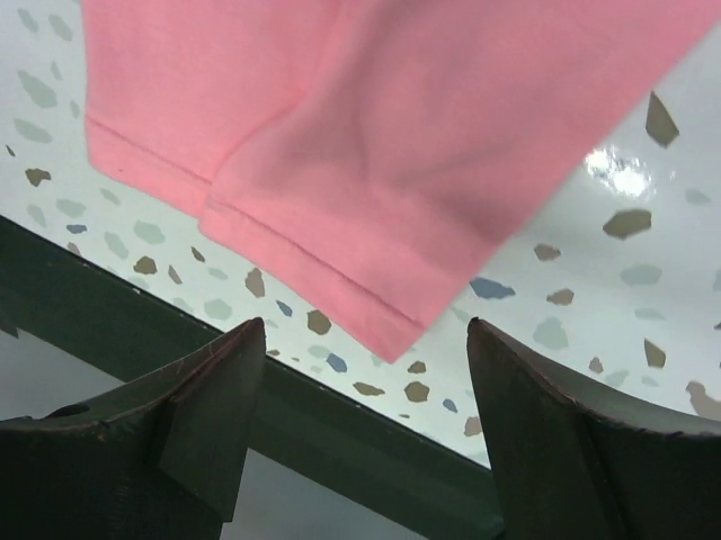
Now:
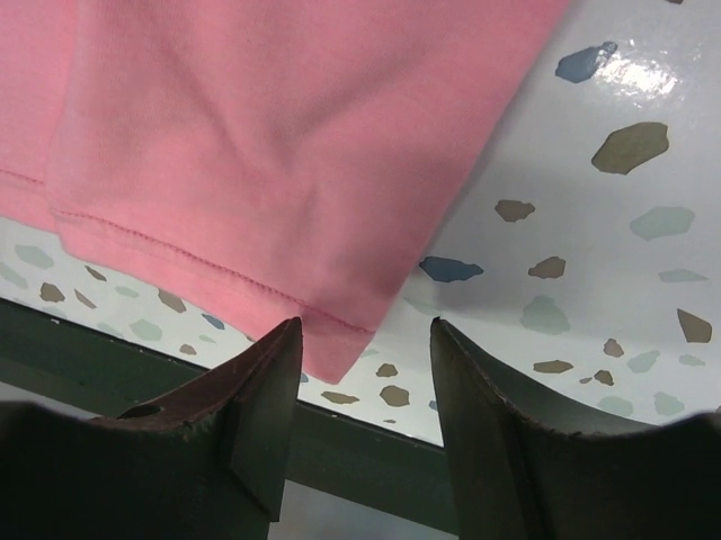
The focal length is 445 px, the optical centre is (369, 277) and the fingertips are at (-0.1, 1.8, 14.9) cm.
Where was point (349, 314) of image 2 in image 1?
[412, 311]
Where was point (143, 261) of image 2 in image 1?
[262, 248]
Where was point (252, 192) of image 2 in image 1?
[368, 213]
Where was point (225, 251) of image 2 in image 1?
[331, 250]
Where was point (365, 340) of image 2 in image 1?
[418, 334]
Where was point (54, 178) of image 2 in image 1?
[228, 179]
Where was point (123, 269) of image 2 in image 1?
[243, 252]
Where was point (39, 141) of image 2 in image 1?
[215, 151]
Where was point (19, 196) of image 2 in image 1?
[177, 185]
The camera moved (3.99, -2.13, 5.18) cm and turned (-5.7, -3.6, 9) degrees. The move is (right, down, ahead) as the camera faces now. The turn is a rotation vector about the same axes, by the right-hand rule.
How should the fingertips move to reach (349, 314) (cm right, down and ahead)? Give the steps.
In image 1: (412, 311)
Lens distortion: small
Without the rotation = (412, 311) rotated by (5.7, 3.6, -9) degrees = (442, 258)
Parallax in x = 442 - 349 = 93 px
Pixels from centre = 442 - 369 = 73 px
Depth = (focal length * move right - pixels from centre * move ahead) / parallax = (445 * 3.99 - 73 * 5.18) / 93 = (1775.55 - 378.14) / 93 = 1397.41 / 93 = 15.0 cm
Right of the camera = (x - centre x) * depth / focal length = (349 - 369) * 15.0 / 445 = -0.7 cm
Down from the camera = (y - centre y) * depth / focal length = (314 - 277) * 15.0 / 445 = 1.2 cm
From the fingertips = (right, down, depth) - fingertips = (-0.7, 1.2, 15.0) - (-0.1, 1.8, 14.9) = (-0.6, -0.6, 0.1) cm
Is that point where the fingertips would close? yes
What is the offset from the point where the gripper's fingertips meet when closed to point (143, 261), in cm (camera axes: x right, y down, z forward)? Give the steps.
In image 1: (262, 248)
Lens distortion: small
Without the rotation = (262, 248) rotated by (5.7, 3.6, -9) degrees = (284, 219)
Parallax in x = 284 - 143 = 141 px
Pixels from centre = 284 - 369 = -85 px
Depth = (focal length * move right - pixels from centre * move ahead) / parallax = (445 * 3.99 - (-85) * 5.18) / 141 = (1775.55 - (-440.3)) / 141 = 2215.85 / 141 = 15.7 cm
Right of the camera = (x - centre x) * depth / focal length = (143 - 369) * 15.7 / 445 = -8.0 cm
Down from the camera = (y - centre y) * depth / focal length = (261 - 277) * 15.7 / 445 = -0.6 cm
From the fingertips = (right, down, depth) - fingertips = (-8.0, -0.6, 15.7) - (-0.1, 1.8, 14.9) = (-7.9, -2.4, 0.8) cm
Is that point where the fingertips would close? no
